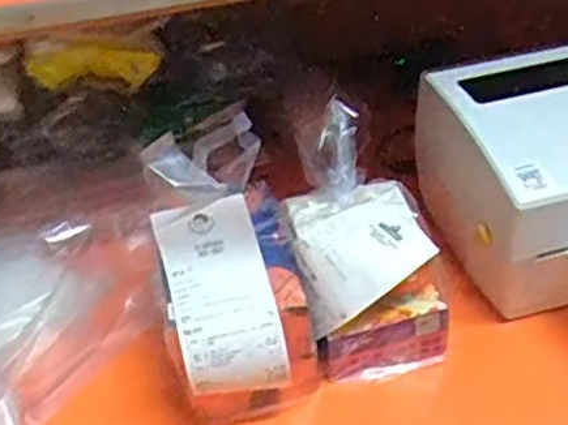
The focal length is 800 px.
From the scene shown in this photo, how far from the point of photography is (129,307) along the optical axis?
80.7 centimetres

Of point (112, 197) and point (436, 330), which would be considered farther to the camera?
point (112, 197)

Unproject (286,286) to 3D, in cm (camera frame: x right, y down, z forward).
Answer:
(0.2, 6.0, 64.9)

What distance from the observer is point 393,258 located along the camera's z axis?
2.186 ft

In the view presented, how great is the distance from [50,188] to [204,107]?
0.196 meters

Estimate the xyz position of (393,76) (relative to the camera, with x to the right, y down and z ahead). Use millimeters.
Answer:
(119, -149, 868)

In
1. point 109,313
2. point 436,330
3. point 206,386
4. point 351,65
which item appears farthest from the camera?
point 351,65

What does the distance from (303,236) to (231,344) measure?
11.4 cm

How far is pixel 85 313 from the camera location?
758 mm

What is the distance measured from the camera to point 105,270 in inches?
30.94

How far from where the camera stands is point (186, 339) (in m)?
0.619

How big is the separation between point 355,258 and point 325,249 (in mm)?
26

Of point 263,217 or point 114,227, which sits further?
point 114,227

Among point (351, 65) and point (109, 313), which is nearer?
point (109, 313)

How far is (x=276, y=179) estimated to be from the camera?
0.964 m

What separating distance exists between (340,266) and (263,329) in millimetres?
84

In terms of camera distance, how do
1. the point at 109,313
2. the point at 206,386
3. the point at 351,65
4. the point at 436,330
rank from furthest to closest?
the point at 351,65 → the point at 109,313 → the point at 436,330 → the point at 206,386

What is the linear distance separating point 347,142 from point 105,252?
0.267 metres

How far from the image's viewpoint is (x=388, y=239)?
67.5 centimetres

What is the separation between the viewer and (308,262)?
66.1 centimetres

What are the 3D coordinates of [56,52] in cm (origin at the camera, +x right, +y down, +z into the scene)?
(-25.7, -18.1, 89.7)

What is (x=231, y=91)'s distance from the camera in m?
0.902

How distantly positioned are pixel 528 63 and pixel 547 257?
0.673ft
